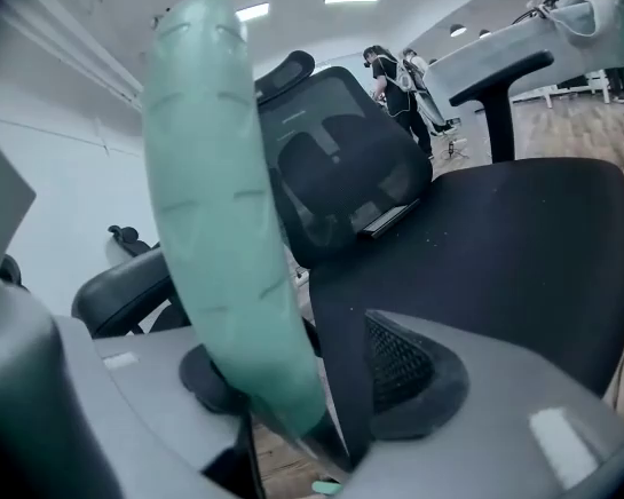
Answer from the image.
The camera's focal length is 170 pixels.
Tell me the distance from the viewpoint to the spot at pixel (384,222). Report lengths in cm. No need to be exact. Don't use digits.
forty centimetres
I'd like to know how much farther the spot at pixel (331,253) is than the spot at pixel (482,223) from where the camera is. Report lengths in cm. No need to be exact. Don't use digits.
twenty-seven centimetres
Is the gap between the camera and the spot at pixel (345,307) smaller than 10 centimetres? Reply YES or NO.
NO
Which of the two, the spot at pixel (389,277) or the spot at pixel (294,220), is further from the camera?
the spot at pixel (294,220)
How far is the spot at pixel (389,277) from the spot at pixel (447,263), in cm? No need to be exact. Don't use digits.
nine centimetres
